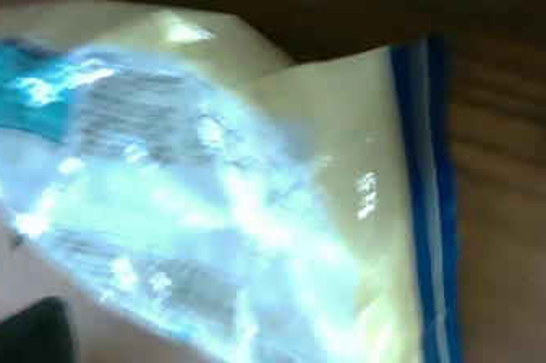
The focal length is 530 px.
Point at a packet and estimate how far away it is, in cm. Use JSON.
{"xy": [221, 177], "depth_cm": 15.5}
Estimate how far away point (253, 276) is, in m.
0.160
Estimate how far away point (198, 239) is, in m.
0.169
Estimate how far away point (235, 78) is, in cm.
13.5
